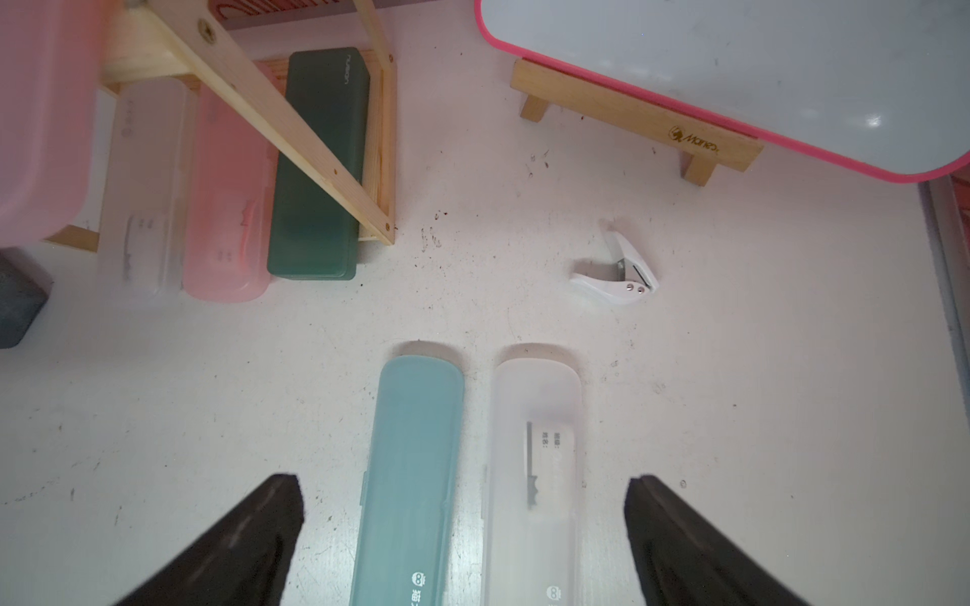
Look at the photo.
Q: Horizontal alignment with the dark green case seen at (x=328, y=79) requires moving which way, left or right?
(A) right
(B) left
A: (B) left
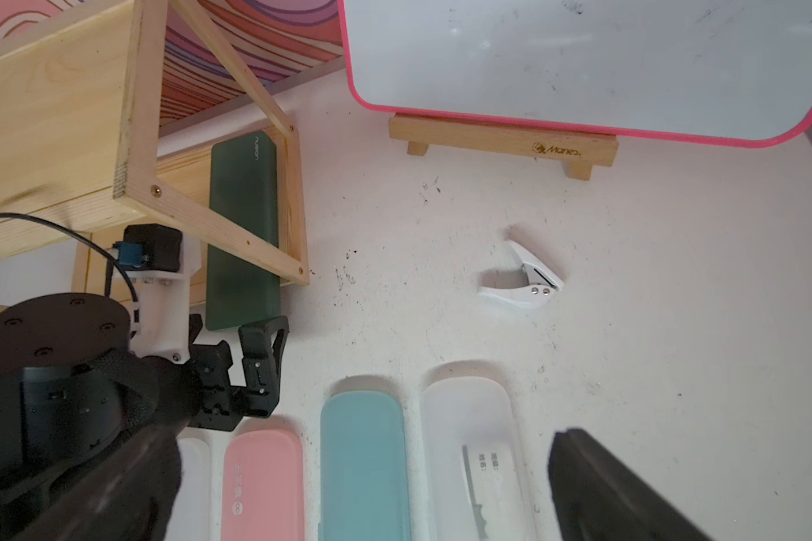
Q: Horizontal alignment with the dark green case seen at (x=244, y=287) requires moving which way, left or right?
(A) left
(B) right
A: (A) left
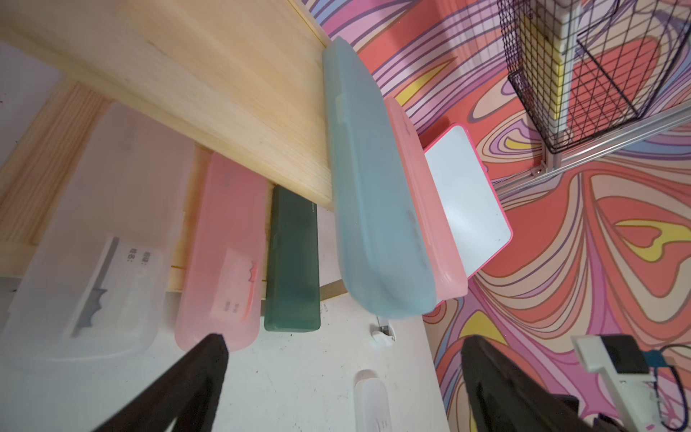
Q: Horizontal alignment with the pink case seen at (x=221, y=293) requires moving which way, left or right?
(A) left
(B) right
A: (A) left
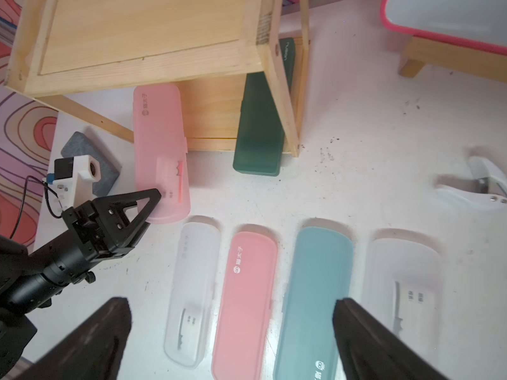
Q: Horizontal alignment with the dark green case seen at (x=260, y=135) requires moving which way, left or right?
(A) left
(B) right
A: (B) right
